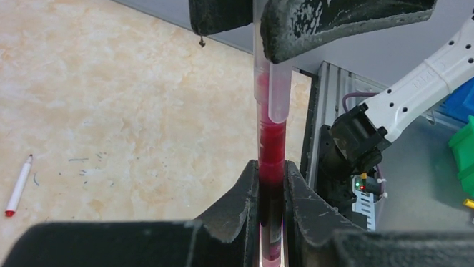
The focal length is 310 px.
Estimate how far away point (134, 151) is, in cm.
47.6
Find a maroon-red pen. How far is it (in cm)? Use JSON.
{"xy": [272, 193], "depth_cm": 12.0}
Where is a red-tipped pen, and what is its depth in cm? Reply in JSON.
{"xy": [19, 185], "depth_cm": 39.4}
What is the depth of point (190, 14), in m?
0.070
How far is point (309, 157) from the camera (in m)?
0.582
